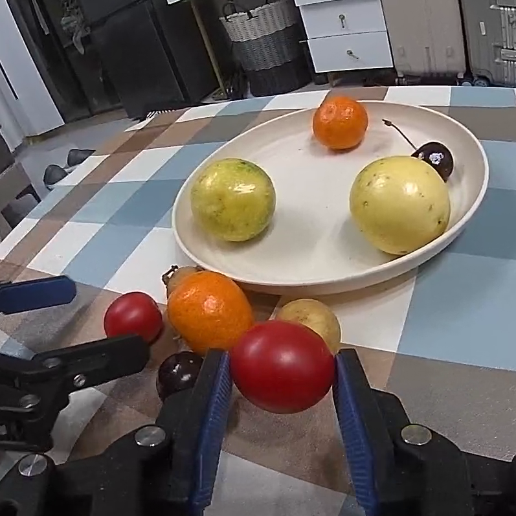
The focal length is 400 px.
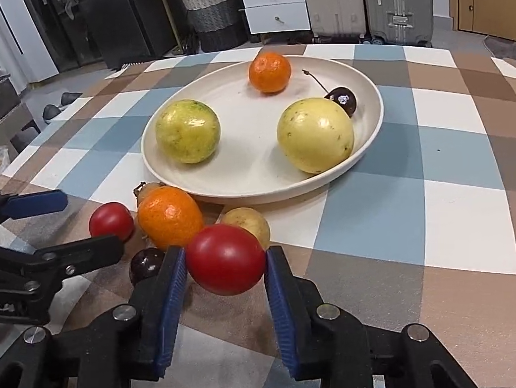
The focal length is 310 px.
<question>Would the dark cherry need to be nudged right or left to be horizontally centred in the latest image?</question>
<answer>right</answer>
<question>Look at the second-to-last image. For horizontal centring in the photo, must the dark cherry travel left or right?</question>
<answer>right</answer>
